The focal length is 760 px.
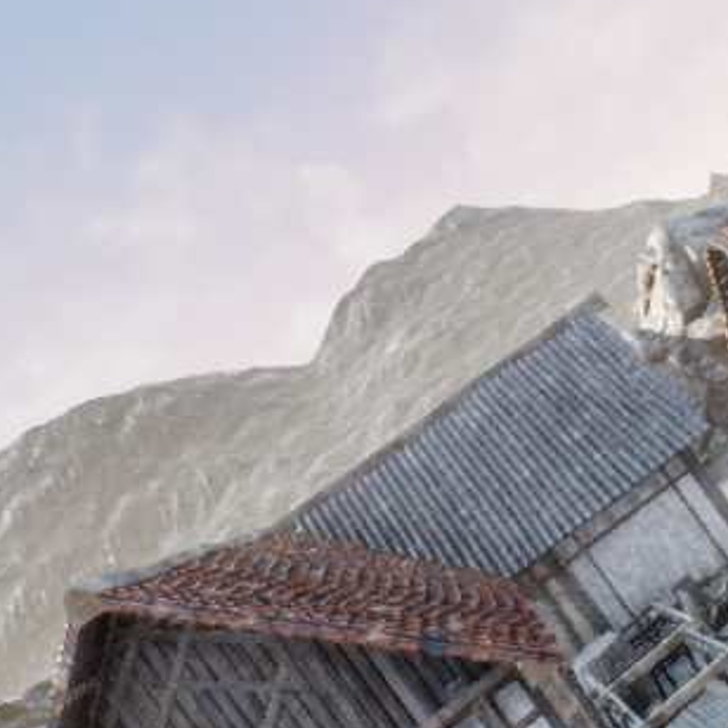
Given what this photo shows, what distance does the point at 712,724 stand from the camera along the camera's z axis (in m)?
9.10

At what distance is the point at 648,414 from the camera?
40.9ft

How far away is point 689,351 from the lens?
22.4 metres

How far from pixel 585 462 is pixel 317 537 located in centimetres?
504

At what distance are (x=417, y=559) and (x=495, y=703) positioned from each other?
5297 mm

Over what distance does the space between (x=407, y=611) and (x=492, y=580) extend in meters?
3.57

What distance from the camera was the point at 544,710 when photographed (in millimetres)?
7310

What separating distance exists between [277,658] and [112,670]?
5.01 ft

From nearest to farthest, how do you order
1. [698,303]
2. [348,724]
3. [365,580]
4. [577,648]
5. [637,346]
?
1. [348,724]
2. [365,580]
3. [577,648]
4. [698,303]
5. [637,346]

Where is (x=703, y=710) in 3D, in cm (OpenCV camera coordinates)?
(476, 488, 959)

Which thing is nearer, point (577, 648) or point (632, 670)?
point (632, 670)

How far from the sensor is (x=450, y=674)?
23.8ft

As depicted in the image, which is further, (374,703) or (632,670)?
(632,670)

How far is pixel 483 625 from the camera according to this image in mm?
7415

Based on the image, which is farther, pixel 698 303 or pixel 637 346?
pixel 637 346

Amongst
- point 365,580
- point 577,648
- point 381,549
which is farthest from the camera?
point 381,549

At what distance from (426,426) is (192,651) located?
7831mm

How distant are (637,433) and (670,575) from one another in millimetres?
2632

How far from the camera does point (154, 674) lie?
7.57 metres

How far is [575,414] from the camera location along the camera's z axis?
13212mm

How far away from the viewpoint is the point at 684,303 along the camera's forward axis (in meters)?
22.3

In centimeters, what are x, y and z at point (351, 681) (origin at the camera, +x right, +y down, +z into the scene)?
(-7, 312, 735)
